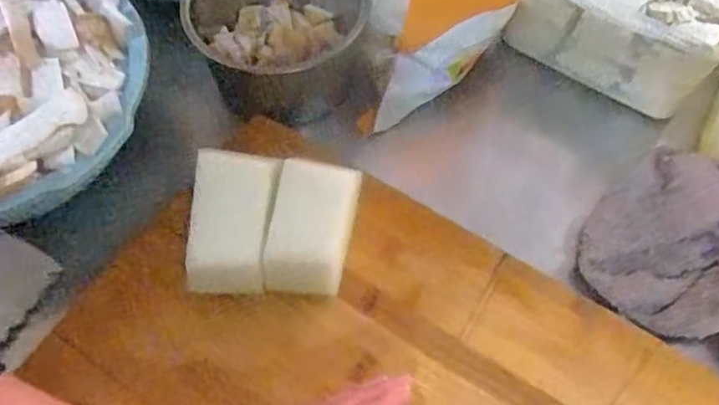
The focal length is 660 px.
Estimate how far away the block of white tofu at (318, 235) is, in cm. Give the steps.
Endpoints: (324, 163), (296, 294)
Real span ≈ 8.7 cm
Apparent span = √((324 − 296)² + (294 − 163)²) = 134 px
Depth = focal length × real span / apparent span = 660 × 8.7 / 134 = 42.9 cm
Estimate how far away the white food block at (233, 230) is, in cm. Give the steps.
Endpoints: (240, 153), (220, 294)
Real span ≈ 9.2 cm
Apparent span = √((240 − 220)² + (294 − 153)²) = 142 px
Depth = focal length × real span / apparent span = 660 × 9.2 / 142 = 42.8 cm
